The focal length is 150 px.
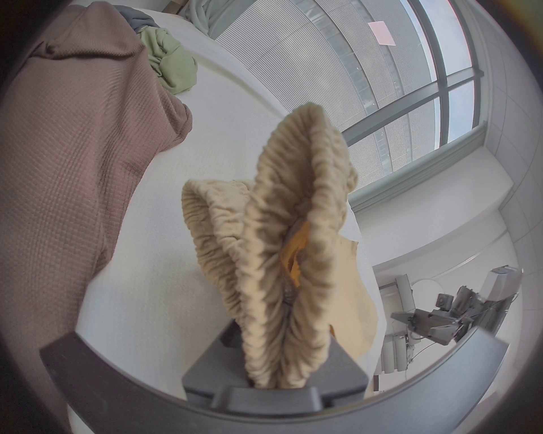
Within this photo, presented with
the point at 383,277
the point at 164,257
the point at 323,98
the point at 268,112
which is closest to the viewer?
the point at 164,257

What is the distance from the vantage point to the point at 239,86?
0.299 metres

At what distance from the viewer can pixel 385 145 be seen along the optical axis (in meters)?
1.198

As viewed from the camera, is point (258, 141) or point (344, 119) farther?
point (344, 119)

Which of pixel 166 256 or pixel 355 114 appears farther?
pixel 355 114

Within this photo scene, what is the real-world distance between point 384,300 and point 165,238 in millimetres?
2852

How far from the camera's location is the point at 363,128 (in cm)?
107.2

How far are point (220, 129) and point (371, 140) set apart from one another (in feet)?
5.207

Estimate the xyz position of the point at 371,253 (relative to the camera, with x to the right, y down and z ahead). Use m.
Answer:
(1.294, 0.473, 1.644)

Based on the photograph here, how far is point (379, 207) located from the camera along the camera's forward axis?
169.8cm

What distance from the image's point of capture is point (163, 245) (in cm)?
7.2

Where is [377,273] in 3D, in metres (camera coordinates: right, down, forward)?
(1.636, 0.868, 1.868)

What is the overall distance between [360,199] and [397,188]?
532mm

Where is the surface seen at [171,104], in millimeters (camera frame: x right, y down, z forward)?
(-86, -97, 90)

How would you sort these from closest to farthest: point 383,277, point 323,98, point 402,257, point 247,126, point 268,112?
point 247,126
point 268,112
point 323,98
point 402,257
point 383,277

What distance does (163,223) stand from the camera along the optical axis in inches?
3.01

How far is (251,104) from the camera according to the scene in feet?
0.996

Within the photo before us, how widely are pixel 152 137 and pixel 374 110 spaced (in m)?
1.688

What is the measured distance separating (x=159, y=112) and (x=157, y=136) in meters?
0.024

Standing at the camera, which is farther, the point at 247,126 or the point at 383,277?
the point at 383,277

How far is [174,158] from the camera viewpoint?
98 millimetres

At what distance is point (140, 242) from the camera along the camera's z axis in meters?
0.062

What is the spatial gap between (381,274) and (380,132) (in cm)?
196.3
